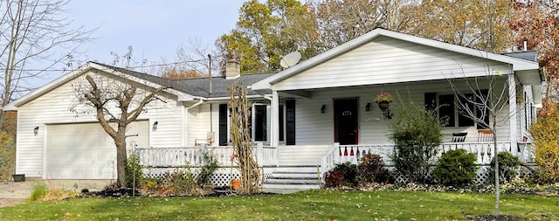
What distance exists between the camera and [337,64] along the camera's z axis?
16.2m

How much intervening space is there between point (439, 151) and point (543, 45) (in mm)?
13240

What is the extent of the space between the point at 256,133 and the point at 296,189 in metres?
5.33

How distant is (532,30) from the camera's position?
80.0ft

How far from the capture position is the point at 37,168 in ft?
71.3

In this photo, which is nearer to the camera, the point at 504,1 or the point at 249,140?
the point at 249,140

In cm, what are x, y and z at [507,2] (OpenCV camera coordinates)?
(1135, -538, 2789)

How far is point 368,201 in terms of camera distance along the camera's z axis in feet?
35.7

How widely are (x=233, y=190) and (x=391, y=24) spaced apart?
17.4 meters

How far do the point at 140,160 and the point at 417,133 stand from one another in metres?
8.68

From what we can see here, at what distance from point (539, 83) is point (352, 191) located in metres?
7.14

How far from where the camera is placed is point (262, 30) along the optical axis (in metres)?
35.1

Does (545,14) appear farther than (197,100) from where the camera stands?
Yes

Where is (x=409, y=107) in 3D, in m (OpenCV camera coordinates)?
(3.40, -0.09, 14.69)

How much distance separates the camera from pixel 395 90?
17.8 metres

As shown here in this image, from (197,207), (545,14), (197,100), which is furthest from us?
(545,14)

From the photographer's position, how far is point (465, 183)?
13734 mm

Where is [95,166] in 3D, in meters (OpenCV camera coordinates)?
(-6.80, 2.07, 20.77)

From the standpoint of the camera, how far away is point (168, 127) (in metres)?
20.0

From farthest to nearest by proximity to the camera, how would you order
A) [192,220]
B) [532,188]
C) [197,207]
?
[532,188] → [197,207] → [192,220]

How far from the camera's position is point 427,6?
96.8 ft

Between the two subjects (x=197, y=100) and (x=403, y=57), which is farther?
(x=197, y=100)

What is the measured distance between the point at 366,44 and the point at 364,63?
21.6 inches
